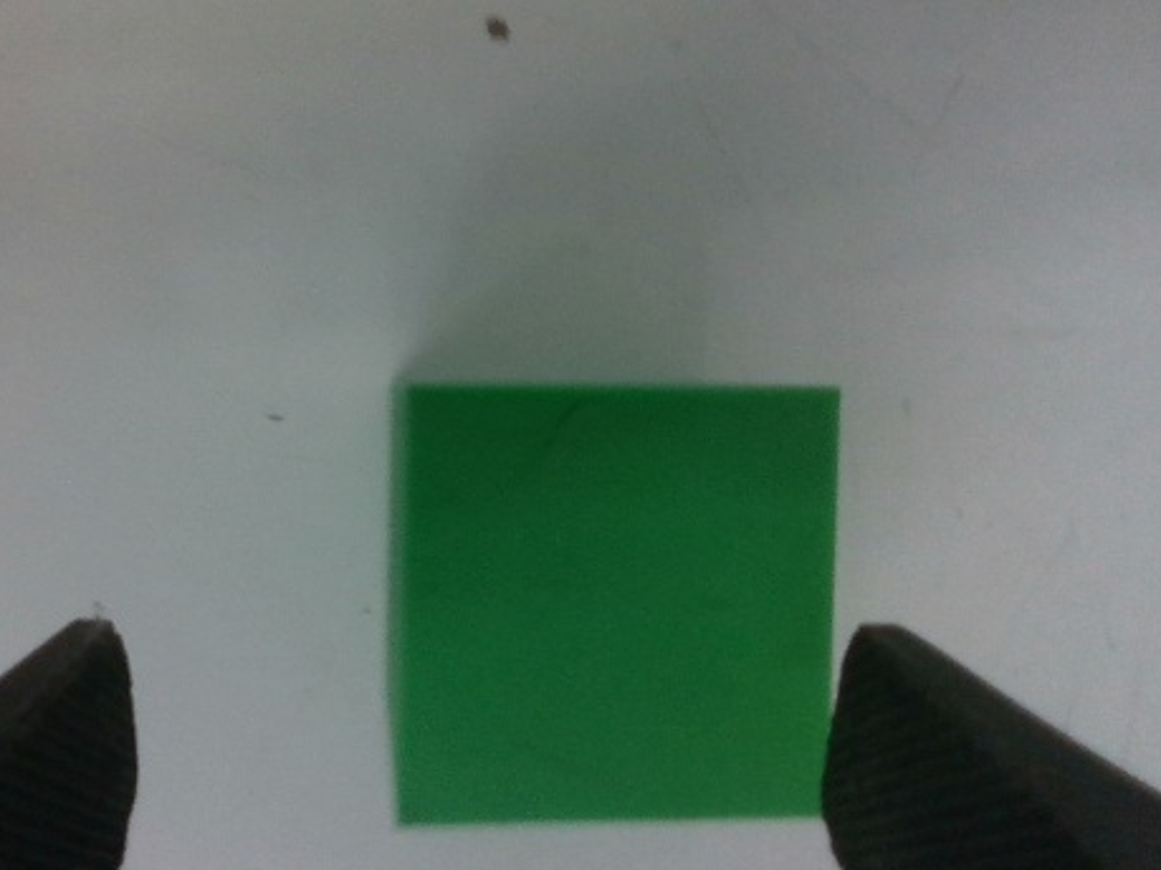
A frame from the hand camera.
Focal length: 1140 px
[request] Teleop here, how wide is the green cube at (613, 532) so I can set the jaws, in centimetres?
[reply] 5.9 centimetres
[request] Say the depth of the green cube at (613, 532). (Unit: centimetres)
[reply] 14.6 centimetres
